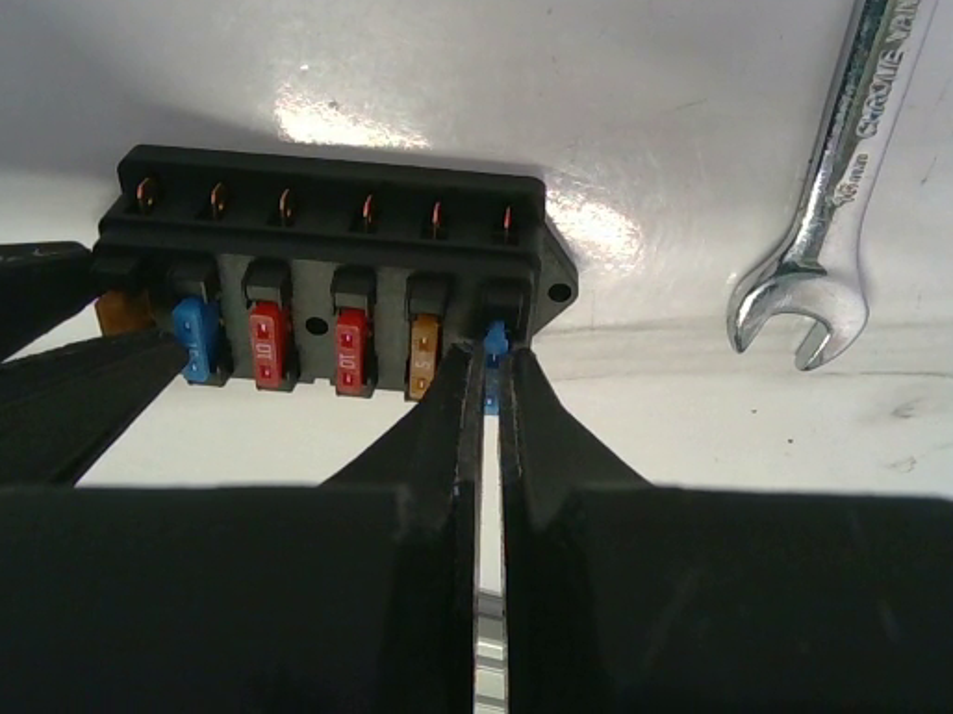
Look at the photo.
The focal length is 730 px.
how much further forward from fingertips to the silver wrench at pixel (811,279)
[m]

0.03m from the fingertips.

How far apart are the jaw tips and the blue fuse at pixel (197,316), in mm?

Approximately 58mm.

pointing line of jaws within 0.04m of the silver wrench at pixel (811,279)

No.

